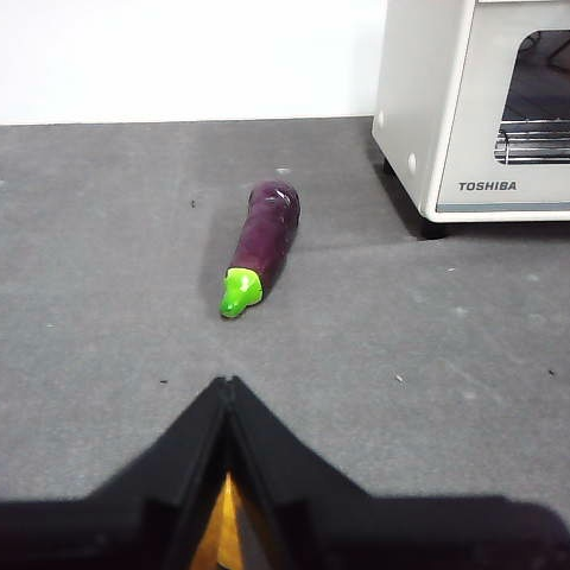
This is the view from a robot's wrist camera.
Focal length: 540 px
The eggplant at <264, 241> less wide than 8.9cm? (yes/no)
Yes.
